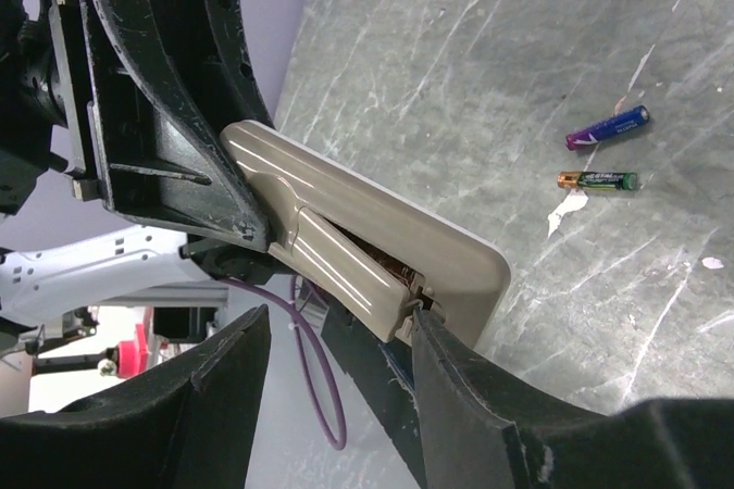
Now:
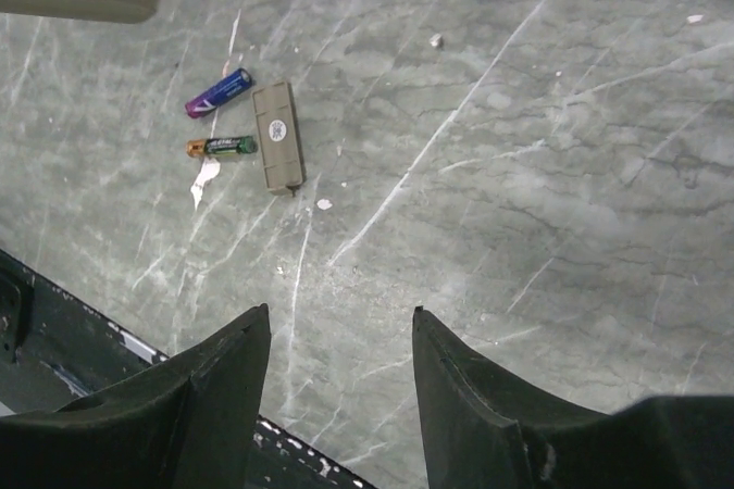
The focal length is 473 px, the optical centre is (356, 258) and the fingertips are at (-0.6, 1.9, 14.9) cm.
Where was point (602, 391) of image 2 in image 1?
out of view
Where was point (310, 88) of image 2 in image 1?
[728, 133]
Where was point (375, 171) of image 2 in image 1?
out of view
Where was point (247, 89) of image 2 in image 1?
[641, 126]
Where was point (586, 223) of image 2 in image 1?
out of view
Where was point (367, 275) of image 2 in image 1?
out of view
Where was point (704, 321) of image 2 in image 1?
out of view
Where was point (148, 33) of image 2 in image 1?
[540, 65]
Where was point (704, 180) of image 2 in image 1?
out of view
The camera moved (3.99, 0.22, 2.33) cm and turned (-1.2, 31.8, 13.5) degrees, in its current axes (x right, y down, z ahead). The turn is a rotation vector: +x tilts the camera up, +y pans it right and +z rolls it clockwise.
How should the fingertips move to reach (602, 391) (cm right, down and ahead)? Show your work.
Match in image 1: out of view, so can't triangulate
Estimated depth ≈ 20.1 cm
Right of the camera ≈ 10.6 cm
Down from the camera ≈ 5.7 cm
Offset = (right, down, depth) − fingertips = (10.6, 5.7, 20.1) − (-0.6, 1.9, 14.9) = (11.2, 3.8, 5.2) cm
Between the fingers? no
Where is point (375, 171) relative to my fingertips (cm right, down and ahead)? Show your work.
Match in image 1: out of view, so can't triangulate
Estimated depth ≈ 23.4 cm
Right of the camera = (x − centre x) × depth ÷ focal length = (375 − 356) × 23.4 ÷ 473 = 0.9 cm
Down from the camera = (y − centre y) × depth ÷ focal length = (171 − 258) × 23.4 ÷ 473 = -4.3 cm
Offset = (right, down, depth) − fingertips = (0.9, -4.3, 23.4) − (-0.6, 1.9, 14.9) = (1.5, -6.2, 8.5) cm
Between the fingers? no
